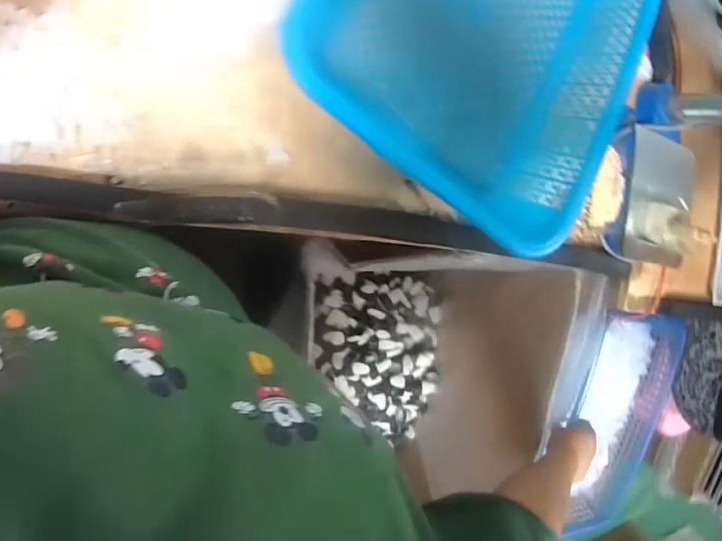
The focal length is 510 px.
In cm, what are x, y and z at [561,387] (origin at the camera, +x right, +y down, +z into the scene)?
(28.6, 15.2, 65.1)

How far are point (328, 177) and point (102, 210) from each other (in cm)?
17.9

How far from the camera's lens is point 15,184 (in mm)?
310

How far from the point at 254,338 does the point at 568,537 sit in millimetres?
907

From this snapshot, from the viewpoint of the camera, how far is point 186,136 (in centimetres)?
35.5

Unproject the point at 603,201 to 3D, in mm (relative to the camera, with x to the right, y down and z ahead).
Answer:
(250, -67, 466)

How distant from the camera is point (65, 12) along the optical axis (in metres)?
0.29

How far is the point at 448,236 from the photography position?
419 millimetres

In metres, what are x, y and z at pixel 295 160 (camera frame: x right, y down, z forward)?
(-0.049, -0.085, 0.386)

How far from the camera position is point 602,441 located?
868 mm

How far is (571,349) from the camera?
612 mm

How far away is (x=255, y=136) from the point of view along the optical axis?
371 mm

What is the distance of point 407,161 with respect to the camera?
13.55 inches

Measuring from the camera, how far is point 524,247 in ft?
1.27
